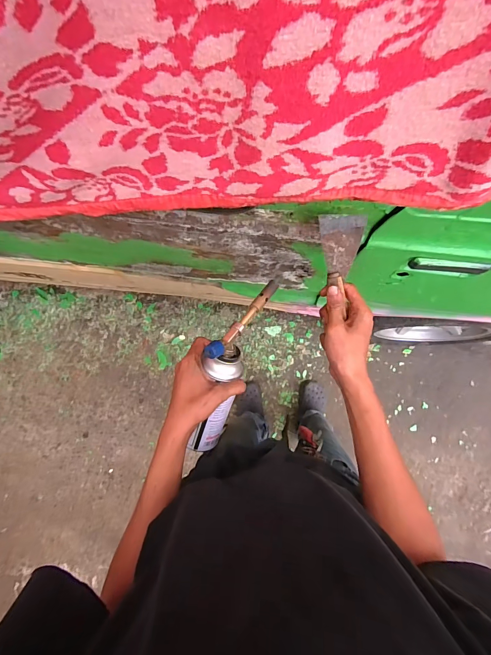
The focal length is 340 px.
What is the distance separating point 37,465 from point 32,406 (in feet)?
0.804

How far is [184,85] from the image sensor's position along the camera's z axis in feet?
1.018

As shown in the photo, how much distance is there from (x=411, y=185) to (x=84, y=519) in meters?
1.575

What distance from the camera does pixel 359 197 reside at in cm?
41.7

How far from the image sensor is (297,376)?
138.7 centimetres

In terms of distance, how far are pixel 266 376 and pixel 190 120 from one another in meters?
1.130

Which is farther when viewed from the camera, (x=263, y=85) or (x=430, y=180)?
(x=430, y=180)

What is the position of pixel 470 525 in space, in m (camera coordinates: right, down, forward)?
(0.908, 0.803, 1.346)

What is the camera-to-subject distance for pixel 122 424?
1.383 metres

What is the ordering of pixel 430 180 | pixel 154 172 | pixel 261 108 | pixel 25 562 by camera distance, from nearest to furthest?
1. pixel 261 108
2. pixel 430 180
3. pixel 154 172
4. pixel 25 562

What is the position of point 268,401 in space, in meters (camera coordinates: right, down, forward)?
(0.093, 0.305, 1.380)

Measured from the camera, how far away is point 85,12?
10.17 inches

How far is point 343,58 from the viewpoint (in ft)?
0.883

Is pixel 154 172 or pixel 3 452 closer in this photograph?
pixel 154 172

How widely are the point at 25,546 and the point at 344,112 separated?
1816mm

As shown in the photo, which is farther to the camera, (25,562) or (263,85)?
(25,562)

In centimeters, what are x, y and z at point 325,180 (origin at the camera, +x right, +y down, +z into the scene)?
(8.8, -15.9, 39.2)

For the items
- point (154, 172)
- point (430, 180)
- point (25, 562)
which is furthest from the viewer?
point (25, 562)

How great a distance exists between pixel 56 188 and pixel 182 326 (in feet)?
3.236

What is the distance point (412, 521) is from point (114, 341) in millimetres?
1271

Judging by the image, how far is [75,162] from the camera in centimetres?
40.9

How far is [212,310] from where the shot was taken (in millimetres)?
1421

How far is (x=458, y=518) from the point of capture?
1333mm
